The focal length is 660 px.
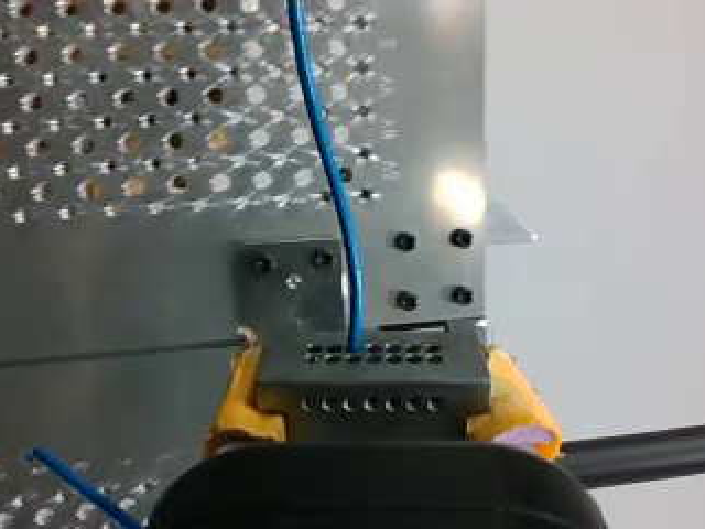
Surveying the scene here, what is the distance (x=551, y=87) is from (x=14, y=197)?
27.7 centimetres

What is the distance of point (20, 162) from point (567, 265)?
0.291 metres

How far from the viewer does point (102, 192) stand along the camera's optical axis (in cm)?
31.5

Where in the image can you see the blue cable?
(333, 166)

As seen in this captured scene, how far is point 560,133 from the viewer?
1.206ft

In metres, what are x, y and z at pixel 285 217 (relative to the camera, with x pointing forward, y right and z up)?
(0.328, -0.033, 0.023)

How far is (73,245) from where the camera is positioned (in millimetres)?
317

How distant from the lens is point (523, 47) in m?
0.356

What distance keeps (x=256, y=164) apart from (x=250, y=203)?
0.064 feet

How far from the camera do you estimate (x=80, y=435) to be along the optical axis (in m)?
0.330

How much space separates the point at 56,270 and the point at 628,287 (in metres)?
0.314

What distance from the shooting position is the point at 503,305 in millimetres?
383

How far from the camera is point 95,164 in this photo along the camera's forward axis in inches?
12.31

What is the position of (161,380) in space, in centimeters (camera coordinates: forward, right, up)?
(33.1, -9.5, -5.8)

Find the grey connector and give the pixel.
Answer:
(373,382)

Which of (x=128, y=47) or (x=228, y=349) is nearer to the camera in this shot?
(x=128, y=47)

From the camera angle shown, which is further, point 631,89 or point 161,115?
point 631,89

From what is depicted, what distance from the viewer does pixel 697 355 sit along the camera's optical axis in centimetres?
40.9
